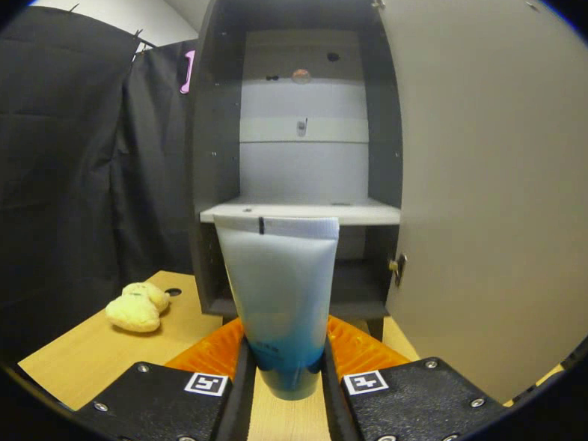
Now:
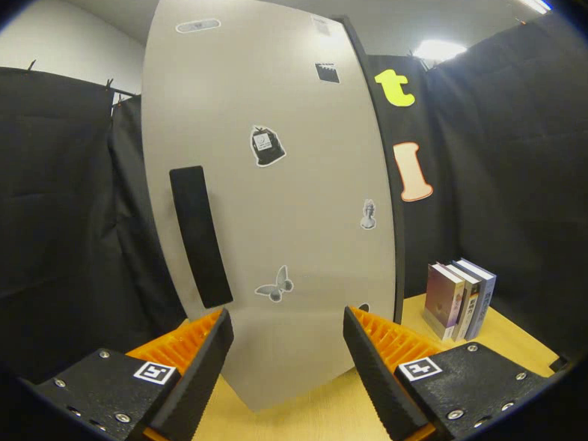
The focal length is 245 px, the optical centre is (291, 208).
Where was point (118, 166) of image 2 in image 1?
[128, 104]
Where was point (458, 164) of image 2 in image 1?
hidden
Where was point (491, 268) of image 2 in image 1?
hidden
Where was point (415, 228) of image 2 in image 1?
hidden
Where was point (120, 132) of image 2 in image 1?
[138, 74]
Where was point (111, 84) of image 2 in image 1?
[139, 34]
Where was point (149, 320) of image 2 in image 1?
[121, 269]
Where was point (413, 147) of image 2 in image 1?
hidden
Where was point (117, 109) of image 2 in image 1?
[139, 56]
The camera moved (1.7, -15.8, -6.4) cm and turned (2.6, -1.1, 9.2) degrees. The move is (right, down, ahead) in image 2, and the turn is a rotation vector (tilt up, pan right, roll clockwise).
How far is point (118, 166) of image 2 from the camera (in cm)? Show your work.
In image 1: (128, 104)
Lens distortion: too large to triangulate
Depth by eye ≈ 95.6 cm
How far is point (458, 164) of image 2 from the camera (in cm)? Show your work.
In image 1: hidden, so can't triangulate
Depth by eye ≈ 94.2 cm
